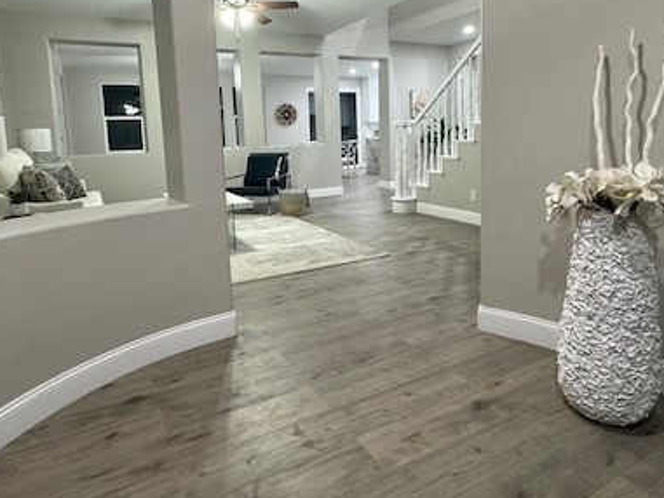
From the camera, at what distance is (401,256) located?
12.6ft

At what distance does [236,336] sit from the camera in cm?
246

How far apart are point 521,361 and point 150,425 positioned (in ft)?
5.18

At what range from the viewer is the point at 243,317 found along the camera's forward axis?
2708 mm

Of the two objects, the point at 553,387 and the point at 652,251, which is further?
the point at 553,387

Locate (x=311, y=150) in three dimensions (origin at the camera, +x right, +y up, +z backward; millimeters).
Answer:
(-327, 1586, -6960)

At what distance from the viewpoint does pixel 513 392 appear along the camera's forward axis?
1920 millimetres

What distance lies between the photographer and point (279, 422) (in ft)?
5.88

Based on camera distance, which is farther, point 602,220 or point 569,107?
point 569,107

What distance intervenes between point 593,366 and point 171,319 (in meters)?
1.77

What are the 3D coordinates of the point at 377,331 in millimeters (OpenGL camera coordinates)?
(241, -417, -2488)

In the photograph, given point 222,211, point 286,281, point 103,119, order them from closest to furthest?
1. point 222,211
2. point 286,281
3. point 103,119

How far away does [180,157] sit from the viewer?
2.07 metres

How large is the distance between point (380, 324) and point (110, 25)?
5.39 metres

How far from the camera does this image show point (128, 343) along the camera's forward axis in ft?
6.89

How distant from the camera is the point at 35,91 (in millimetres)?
5159

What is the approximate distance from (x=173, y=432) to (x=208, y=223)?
0.91 meters

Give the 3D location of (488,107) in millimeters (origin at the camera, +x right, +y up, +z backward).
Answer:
(771, 706, -2143)

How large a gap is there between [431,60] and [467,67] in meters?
3.83

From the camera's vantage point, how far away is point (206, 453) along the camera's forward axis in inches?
64.5

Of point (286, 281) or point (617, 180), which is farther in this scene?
point (286, 281)

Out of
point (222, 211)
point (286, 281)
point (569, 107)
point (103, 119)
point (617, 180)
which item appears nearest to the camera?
point (617, 180)

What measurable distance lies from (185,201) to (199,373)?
2.57 feet
